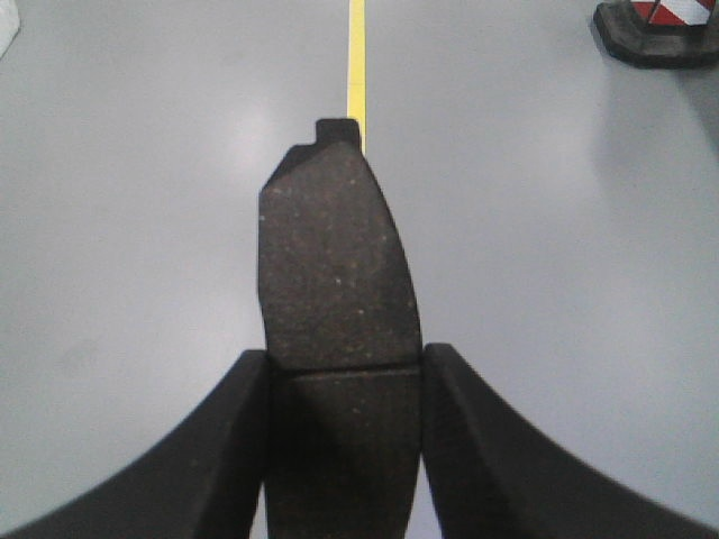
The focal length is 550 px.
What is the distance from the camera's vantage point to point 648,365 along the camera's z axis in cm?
114.2

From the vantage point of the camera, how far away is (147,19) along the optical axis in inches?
76.59

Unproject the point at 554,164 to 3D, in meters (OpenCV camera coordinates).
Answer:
(0.565, -0.223, 1.505)

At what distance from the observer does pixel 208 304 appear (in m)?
1.227

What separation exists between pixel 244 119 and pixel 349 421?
5.201 feet

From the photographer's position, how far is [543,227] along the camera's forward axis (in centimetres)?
136.9

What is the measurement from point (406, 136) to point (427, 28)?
0.559 meters

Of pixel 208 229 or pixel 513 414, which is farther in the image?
pixel 208 229

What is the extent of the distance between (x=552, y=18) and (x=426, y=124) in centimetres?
73.4

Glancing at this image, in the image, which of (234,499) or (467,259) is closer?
(234,499)

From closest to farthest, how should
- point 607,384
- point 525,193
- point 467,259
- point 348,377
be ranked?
point 348,377
point 607,384
point 467,259
point 525,193

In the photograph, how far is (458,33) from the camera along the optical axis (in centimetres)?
189.1

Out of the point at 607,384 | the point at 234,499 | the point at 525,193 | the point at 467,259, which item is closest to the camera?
the point at 234,499

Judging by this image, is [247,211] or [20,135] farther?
[20,135]

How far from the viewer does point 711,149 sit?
153.4 centimetres

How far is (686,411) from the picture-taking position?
3.550 ft

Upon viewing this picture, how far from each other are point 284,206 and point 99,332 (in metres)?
1.196

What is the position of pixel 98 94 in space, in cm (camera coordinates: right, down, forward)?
(-74.7, -46.0, 168.5)

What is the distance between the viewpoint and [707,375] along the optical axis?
3.695 feet

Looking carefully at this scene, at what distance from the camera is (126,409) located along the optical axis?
108.8 centimetres

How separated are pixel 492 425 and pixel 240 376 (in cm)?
4.5

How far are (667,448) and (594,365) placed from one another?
0.191 metres

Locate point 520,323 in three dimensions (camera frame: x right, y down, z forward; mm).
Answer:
(379, 167, 1204)
